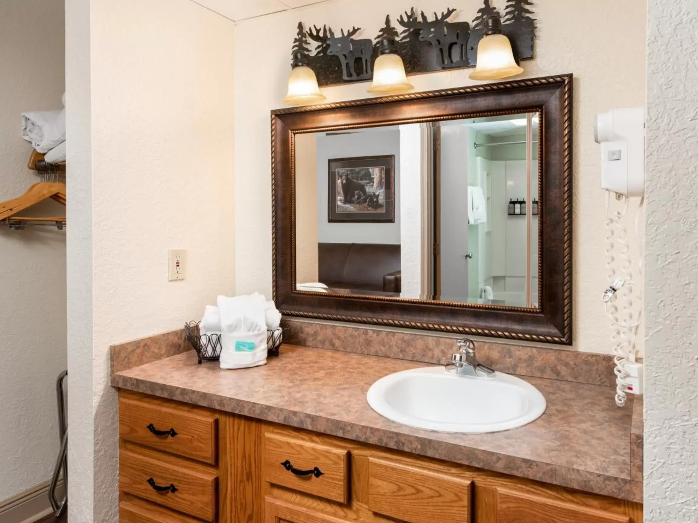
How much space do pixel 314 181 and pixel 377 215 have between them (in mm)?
304

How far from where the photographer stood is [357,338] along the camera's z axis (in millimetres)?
1941

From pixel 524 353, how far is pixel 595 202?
0.51 metres

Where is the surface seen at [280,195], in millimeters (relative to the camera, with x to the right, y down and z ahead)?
(-262, -256, 2084)

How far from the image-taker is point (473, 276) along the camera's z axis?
1.71 meters

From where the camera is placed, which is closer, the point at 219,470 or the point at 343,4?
the point at 219,470

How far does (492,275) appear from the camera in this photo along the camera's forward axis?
168 centimetres

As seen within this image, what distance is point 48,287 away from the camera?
2458mm

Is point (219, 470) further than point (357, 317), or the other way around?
point (357, 317)

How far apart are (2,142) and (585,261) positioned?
229cm

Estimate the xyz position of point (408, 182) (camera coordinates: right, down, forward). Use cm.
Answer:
(21, -27, 184)

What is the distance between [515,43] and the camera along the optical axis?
1.60 metres

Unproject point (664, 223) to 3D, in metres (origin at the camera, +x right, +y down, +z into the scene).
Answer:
(0.46, -0.06, 0.75)

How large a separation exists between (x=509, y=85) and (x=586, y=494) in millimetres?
1158

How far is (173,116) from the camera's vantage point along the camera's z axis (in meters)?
1.95

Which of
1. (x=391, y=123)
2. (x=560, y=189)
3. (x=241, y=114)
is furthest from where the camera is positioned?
(x=241, y=114)

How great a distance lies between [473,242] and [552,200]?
0.28m

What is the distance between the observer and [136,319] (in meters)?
1.85

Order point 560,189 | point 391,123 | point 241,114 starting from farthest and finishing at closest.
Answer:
point 241,114, point 391,123, point 560,189

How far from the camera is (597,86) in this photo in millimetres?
1504

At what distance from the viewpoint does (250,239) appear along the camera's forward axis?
221 centimetres

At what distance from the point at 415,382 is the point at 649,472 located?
906 mm

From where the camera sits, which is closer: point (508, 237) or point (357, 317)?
point (508, 237)
